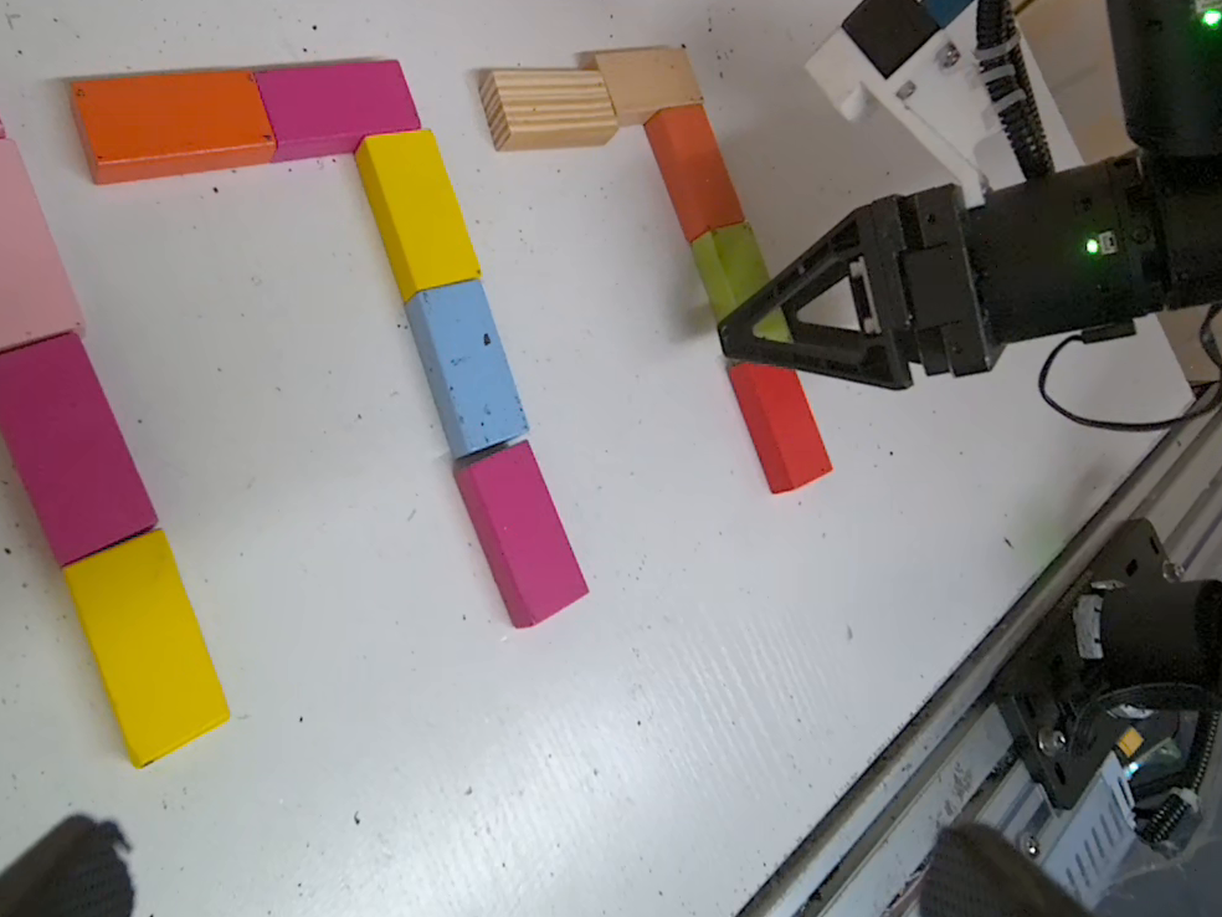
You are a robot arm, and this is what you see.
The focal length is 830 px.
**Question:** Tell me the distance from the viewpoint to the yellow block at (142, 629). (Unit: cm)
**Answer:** 24.1 centimetres

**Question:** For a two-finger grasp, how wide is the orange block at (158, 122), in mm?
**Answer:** 33 millimetres

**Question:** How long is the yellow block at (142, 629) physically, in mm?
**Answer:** 57 millimetres

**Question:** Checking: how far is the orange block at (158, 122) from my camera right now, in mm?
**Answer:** 281 millimetres

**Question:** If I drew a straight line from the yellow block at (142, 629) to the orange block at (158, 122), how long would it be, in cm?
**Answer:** 15.5 centimetres

